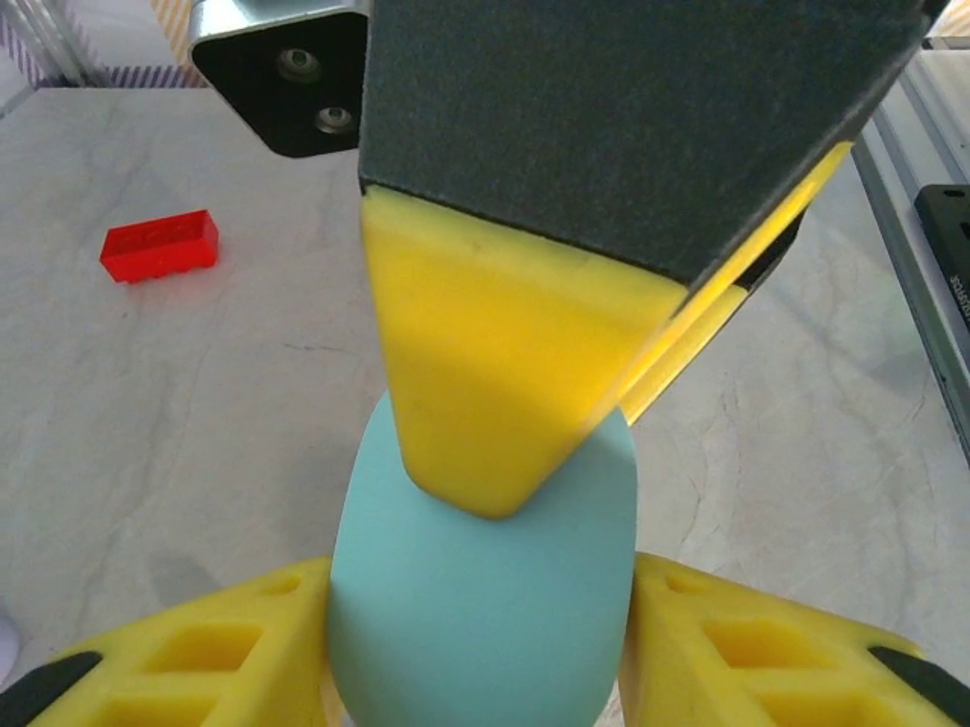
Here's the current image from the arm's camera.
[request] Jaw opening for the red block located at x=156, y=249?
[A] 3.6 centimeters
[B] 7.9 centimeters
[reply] [A] 3.6 centimeters
